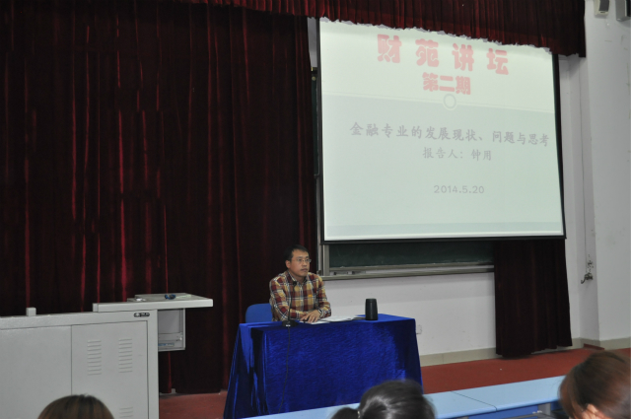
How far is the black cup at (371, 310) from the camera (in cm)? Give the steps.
Endpoints: (371, 298), (371, 320)
True span: about 16.2 cm
Span in pixels = 320 - 298 = 22 px
Focal length: about 680 px
Distance from the camera = focal length * true span / span in pixels = 680 * 16.2 / 22 = 500.7 cm
